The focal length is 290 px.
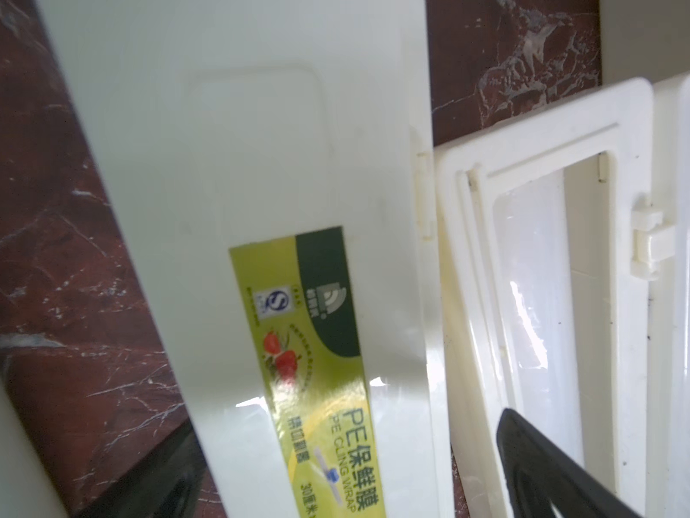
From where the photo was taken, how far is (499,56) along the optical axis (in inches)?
6.55

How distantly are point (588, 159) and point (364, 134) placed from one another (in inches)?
4.02

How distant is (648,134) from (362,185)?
12.0 centimetres

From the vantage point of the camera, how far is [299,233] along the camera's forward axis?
0.07 m

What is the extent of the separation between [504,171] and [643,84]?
62 mm

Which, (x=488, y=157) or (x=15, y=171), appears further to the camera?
(x=15, y=171)

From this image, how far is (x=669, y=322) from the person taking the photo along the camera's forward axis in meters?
0.13

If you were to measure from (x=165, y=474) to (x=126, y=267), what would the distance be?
11.6cm

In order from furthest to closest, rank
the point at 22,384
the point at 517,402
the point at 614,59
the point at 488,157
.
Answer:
the point at 614,59, the point at 22,384, the point at 517,402, the point at 488,157

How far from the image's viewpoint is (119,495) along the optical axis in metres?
0.06

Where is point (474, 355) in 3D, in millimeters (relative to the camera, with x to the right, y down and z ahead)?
(52, 37, 115)

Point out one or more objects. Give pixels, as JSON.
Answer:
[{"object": "plastic wrap roll", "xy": [531, 292]}]

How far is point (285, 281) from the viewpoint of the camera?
0.249 ft

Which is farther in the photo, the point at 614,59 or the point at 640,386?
the point at 614,59

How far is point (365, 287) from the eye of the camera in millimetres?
80

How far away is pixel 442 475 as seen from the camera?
0.10m

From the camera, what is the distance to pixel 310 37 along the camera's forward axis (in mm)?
64

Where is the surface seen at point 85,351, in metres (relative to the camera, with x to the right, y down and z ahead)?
(-0.139, 0.046, 0.160)
